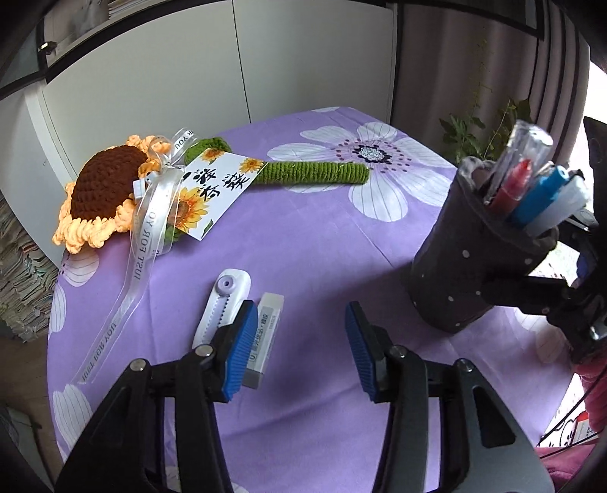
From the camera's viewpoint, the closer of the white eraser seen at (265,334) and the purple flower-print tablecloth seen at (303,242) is the white eraser.
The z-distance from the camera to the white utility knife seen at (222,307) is 15 centimetres.
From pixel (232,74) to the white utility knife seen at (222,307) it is 57 centimetres.
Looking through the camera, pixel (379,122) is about 36 centimetres away.
